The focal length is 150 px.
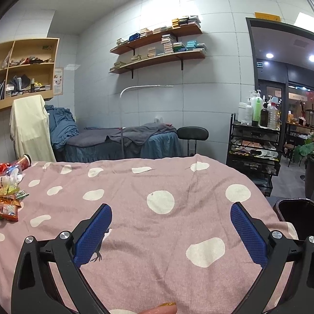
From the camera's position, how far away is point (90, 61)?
80.33 inches

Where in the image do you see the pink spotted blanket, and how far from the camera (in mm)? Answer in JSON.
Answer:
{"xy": [166, 232], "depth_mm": 274}

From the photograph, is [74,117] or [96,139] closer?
[96,139]

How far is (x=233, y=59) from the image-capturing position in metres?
1.04

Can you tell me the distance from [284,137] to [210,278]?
430.0cm

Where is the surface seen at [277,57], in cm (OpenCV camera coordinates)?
(315.3, -281.1, 231.1)

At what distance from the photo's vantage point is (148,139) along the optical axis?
1068 mm

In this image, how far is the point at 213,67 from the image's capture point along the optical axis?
1179 mm

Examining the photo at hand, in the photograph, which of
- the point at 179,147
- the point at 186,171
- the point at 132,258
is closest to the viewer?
the point at 132,258

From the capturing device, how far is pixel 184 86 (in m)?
1.40

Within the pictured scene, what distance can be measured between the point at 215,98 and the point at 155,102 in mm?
685

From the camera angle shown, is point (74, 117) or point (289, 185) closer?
point (289, 185)

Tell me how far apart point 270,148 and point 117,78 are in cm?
197.5

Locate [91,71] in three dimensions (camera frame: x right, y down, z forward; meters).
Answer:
(-1.173, -1.480, 2.081)

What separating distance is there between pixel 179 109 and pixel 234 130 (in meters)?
0.78

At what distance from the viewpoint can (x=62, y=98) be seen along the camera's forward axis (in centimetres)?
231.8

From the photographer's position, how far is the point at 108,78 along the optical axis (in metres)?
1.91

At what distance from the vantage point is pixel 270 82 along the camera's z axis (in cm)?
292.5
